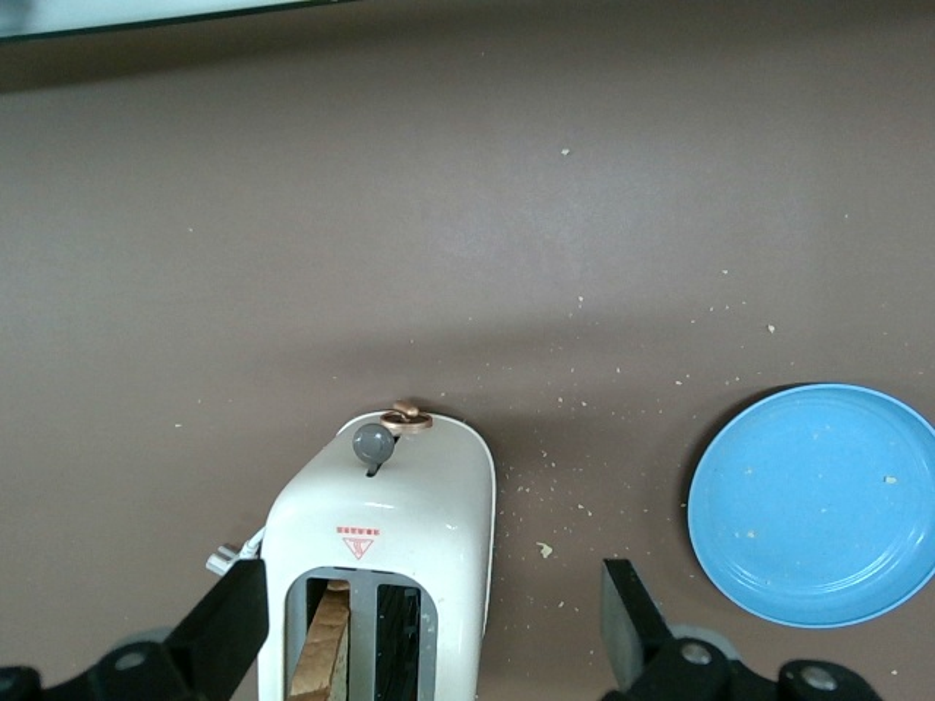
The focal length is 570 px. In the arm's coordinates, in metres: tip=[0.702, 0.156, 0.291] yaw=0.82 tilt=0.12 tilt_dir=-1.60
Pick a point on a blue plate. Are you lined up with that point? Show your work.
Blue plate: at (813, 495)
Going straight down, the gripper lands at: (492, 372)
Gap right in the image ~ 0.255 m
Gap up in the image ~ -0.102 m
Image right, in the arm's axes = (cos(yaw), sin(yaw)) = (cos(0.82), sin(0.82)) = (0.682, 0.731)
Image up, in the arm's axes = (-sin(yaw), cos(yaw)) = (-0.731, 0.682)
Move = gap right * image right + gap up * image up = 0.255 * (0.682, 0.731) + (-0.102) * (-0.731, 0.682) = (0.248, 0.117) m
Goal = tip + move = (0.702, 0.156) + (0.248, 0.117) = (0.950, 0.273) m
Distance to move = sqrt(0.248**2 + 0.117**2) = 0.274 m
Lined up (within 0.02 m)? 0.274 >= 0.02, so no
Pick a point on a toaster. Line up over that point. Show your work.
Toaster: at (387, 514)
Going straight down, the gripper lands at: (492, 372)
Gap right in the image ~ -0.050 m
Gap up in the image ~ -0.048 m
Image right, in the arm's axes = (cos(yaw), sin(yaw)) = (cos(0.82), sin(0.82)) = (0.682, 0.731)
Image up, in the arm's axes = (-sin(yaw), cos(yaw)) = (-0.731, 0.682)
Move = gap right * image right + gap up * image up = -0.050 * (0.682, 0.731) + (-0.048) * (-0.731, 0.682) = (0.001, -0.069) m
Goal = tip + move = (0.702, 0.156) + (0.001, -0.069) = (0.703, 0.087) m
Distance to move = sqrt(0.001**2 + (-0.069)**2) = 0.069 m
Lined up already (within 0.02 m)? 0.069 >= 0.02, so no
